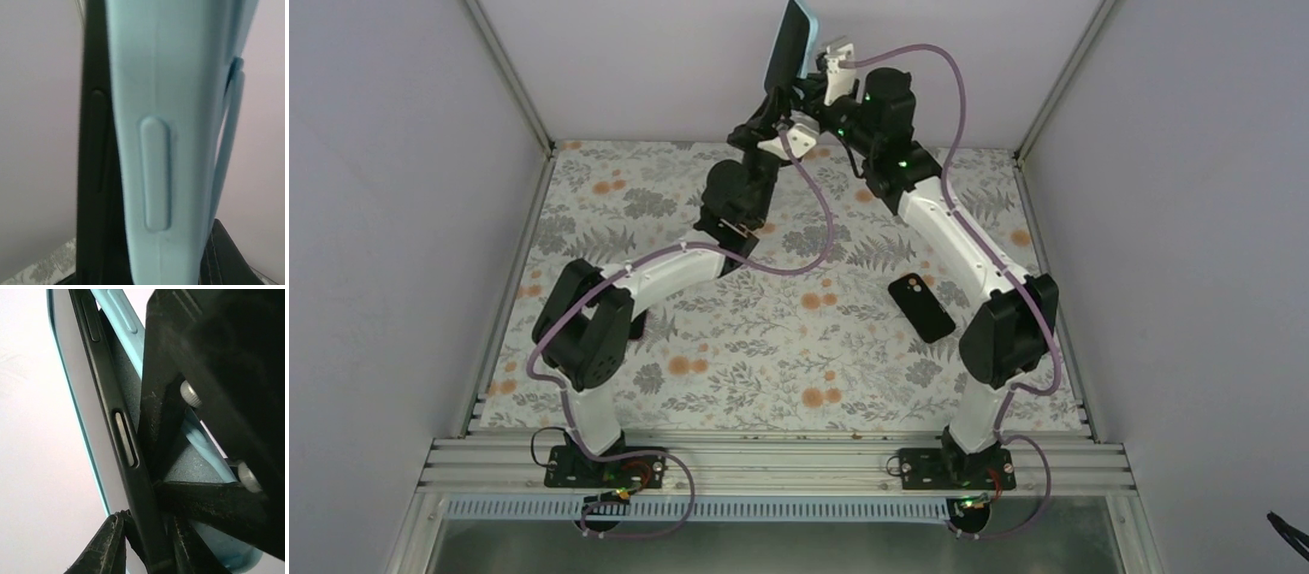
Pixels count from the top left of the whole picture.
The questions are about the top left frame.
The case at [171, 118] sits 44 millimetres from the camera.
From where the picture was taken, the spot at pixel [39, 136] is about 660 millimetres away.
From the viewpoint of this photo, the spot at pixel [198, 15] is 39 millimetres away.
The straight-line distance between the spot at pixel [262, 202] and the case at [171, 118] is 445 millimetres.
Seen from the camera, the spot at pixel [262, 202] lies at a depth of 423 millimetres.
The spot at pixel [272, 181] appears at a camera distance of 385 millimetres.
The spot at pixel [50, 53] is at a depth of 631 millimetres.
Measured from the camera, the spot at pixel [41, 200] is 699 millimetres away.
